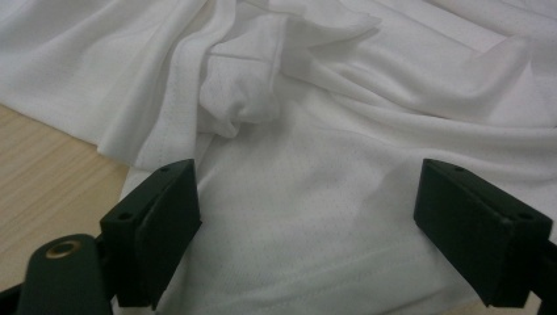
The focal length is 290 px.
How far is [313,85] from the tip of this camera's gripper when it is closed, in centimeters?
4.3

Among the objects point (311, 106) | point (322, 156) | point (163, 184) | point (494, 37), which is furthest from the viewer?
point (494, 37)

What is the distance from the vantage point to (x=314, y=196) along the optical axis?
0.318ft

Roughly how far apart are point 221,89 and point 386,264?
3.14 inches

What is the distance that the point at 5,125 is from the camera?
0.122 m

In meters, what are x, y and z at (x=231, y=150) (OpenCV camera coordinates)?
(-0.017, -0.003, 0.105)

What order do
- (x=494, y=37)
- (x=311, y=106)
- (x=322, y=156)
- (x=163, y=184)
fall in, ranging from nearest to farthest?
(x=163, y=184), (x=322, y=156), (x=311, y=106), (x=494, y=37)

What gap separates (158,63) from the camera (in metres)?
0.110

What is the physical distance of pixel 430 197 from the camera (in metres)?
0.088

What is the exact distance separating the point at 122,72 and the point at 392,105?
11.6 cm

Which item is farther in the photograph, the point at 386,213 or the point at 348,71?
the point at 348,71

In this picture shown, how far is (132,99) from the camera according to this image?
100 mm

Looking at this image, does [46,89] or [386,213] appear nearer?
[386,213]

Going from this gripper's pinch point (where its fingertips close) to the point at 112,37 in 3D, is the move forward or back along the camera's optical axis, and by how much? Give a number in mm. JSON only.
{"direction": "forward", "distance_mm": 24}

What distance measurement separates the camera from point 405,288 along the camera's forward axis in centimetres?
8.3

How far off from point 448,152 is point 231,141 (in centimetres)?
8.4

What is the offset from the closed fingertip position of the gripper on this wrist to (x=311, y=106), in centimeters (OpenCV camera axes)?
(0.5, -2.9, 1.0)

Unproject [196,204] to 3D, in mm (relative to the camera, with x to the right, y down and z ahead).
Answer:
(-26, 15, 90)

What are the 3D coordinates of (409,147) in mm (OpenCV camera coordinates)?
(51, -4, 110)

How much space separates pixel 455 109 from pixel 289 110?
2.78 inches

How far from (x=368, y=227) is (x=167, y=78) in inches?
3.61

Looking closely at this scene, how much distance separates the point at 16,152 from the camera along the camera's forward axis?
11.5 cm

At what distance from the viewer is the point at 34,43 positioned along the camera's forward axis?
130mm

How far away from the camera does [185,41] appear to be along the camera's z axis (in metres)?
0.118

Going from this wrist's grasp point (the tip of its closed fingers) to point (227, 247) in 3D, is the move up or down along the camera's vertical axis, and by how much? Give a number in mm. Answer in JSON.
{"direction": "down", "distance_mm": 20}

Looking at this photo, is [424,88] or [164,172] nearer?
[164,172]

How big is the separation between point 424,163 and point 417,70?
56mm
